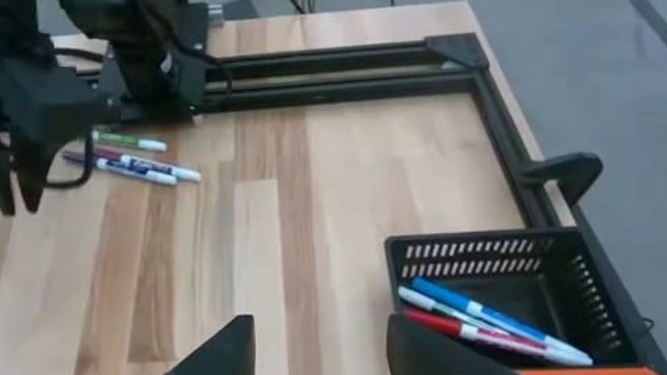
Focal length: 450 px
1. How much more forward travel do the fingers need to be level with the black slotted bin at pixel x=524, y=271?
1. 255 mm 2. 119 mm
1.
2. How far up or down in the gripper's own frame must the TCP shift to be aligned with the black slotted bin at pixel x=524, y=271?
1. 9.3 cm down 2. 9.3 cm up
1.
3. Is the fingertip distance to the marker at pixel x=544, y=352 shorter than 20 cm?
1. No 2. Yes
1.
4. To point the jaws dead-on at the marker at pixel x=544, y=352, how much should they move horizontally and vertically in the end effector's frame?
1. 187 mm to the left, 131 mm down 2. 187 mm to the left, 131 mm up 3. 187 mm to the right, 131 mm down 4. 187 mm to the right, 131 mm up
3.
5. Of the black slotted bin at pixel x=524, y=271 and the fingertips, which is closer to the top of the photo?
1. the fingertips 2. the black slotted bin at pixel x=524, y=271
2.
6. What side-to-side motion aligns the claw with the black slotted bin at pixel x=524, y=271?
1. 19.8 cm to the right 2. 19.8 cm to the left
1.
